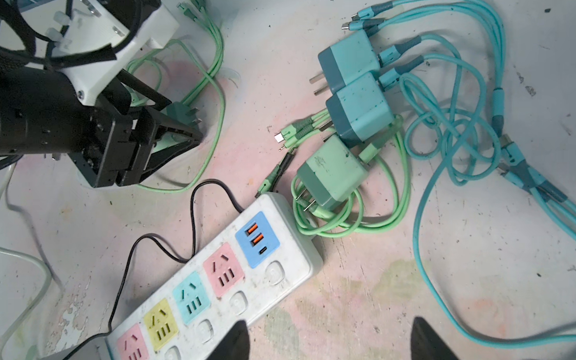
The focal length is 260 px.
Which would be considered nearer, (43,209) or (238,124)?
(238,124)

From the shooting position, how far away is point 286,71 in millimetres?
280

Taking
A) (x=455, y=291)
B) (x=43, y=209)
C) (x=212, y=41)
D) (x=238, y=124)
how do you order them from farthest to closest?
(x=43, y=209)
(x=212, y=41)
(x=238, y=124)
(x=455, y=291)

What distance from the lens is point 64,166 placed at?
1.404 feet

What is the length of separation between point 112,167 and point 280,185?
0.444 feet

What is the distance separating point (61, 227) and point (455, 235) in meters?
0.490

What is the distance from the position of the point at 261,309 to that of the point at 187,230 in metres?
0.133

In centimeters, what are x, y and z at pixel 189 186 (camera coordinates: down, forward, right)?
(0.8, 31.6, -10.8)

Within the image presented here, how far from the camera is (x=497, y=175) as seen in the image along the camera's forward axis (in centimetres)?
17.9

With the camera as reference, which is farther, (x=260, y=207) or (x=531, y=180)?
(x=260, y=207)

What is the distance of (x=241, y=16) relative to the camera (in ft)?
1.049

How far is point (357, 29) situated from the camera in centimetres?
24.6

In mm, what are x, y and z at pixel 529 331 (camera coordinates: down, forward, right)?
(98, 158, 167)

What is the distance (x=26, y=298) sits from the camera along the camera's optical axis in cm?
42.2

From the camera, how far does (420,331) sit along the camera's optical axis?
3.15 inches

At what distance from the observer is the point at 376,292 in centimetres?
20.9

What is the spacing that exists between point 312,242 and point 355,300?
0.058 meters

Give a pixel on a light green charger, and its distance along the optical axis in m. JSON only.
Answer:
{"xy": [330, 176], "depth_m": 0.204}

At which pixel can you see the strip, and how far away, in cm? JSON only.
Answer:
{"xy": [229, 281], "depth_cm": 23.8}
